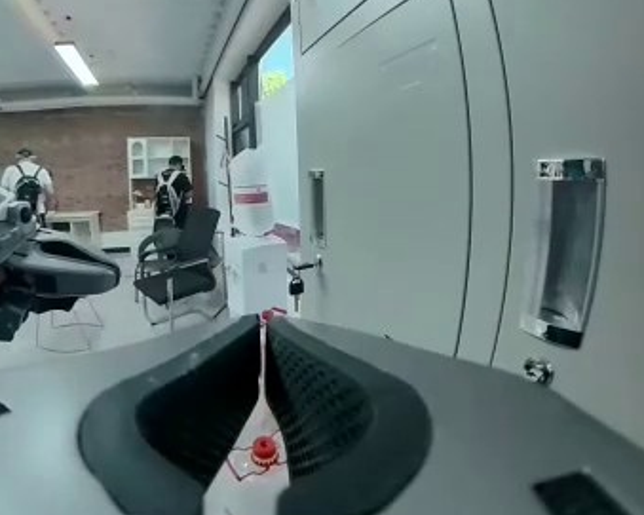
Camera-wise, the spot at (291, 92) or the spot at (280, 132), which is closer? The spot at (291, 92).
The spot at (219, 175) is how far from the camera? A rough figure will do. About 3.9 m.
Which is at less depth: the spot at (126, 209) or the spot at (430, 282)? The spot at (430, 282).
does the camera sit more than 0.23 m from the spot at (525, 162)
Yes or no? No.
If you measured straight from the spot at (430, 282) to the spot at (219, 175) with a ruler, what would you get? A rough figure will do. About 4.2 m.
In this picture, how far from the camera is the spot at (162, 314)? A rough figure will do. About 2.5 m.
